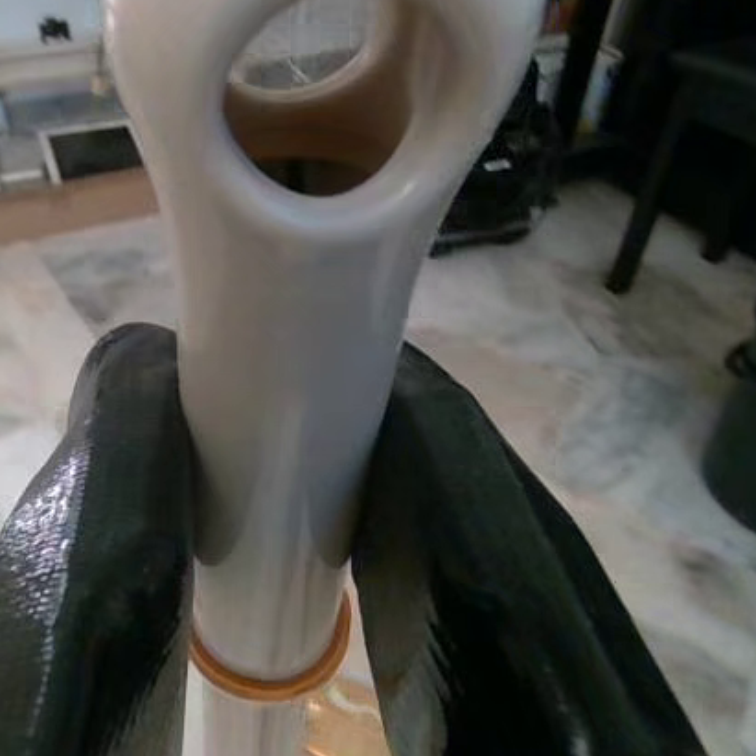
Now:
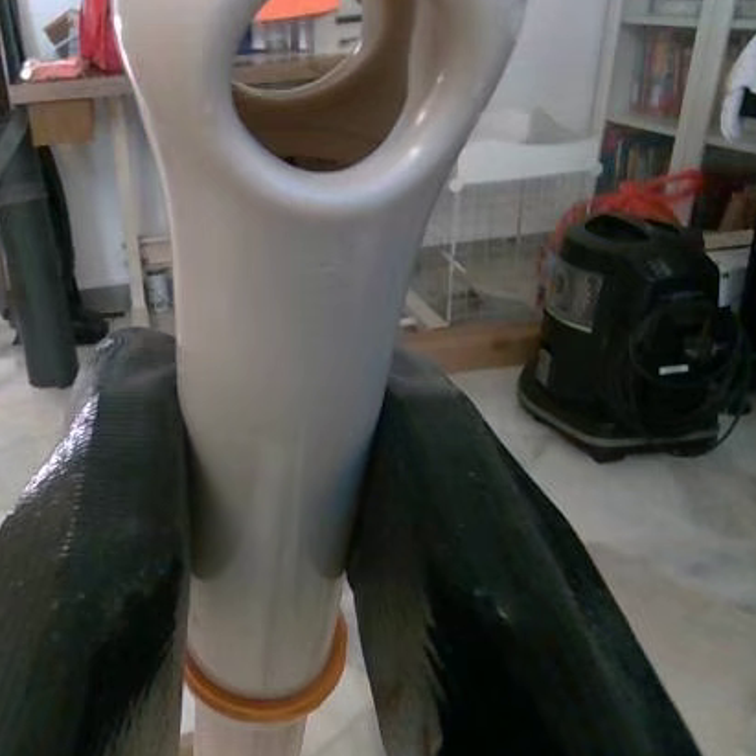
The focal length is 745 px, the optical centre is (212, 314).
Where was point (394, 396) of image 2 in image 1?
on the gripper
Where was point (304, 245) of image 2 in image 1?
moved
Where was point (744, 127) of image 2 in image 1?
out of view
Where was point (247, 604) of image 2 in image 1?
moved
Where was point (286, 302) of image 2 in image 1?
moved
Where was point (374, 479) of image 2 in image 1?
on the gripper
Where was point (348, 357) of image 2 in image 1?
on the gripper
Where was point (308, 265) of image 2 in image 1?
moved
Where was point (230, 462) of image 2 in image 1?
on the gripper
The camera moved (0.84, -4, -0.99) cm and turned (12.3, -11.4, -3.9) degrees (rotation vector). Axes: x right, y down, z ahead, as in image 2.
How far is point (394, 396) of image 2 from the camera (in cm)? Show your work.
In image 1: it moves with the camera, so can't triangulate
Estimated depth ≈ 8.0 cm
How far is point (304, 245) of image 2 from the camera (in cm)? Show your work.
In image 1: it moved, so can't triangulate
Estimated depth ≈ 5.9 cm
